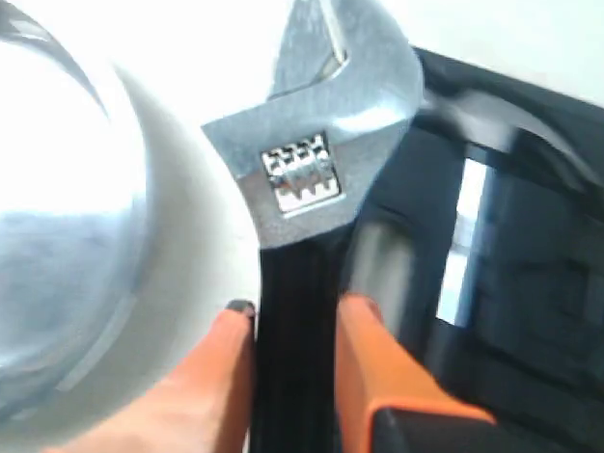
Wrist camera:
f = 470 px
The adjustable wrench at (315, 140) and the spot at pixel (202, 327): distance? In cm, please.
~17.4cm.
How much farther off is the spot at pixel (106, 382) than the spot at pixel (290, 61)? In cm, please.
~15.2cm.
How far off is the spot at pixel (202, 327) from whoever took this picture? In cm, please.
~24.9cm.
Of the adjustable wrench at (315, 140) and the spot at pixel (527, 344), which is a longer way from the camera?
The spot at pixel (527, 344).
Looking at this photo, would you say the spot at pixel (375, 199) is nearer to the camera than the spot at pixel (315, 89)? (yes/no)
No.
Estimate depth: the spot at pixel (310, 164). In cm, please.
~10.0cm.
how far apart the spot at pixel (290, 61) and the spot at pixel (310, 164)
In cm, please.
~2.2cm.
